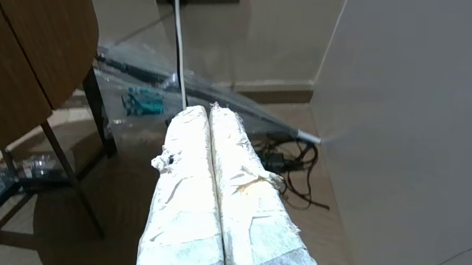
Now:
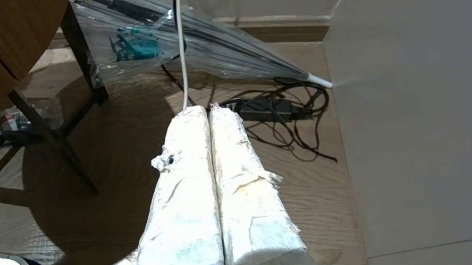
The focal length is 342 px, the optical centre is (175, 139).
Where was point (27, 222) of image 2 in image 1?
out of view
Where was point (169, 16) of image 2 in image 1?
[173, 79]
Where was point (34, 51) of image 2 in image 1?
[68, 88]
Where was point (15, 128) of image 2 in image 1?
[30, 176]
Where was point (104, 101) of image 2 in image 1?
[113, 154]
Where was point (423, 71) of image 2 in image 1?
[389, 117]
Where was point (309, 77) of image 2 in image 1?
[299, 133]
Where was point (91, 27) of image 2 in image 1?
[106, 87]
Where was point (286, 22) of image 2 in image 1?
[275, 86]
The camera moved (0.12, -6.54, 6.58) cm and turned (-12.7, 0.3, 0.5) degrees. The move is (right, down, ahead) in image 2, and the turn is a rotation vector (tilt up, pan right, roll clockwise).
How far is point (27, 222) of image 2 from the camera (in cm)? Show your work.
In image 1: out of view, so can't triangulate
Estimated depth ≈ 70.8 cm
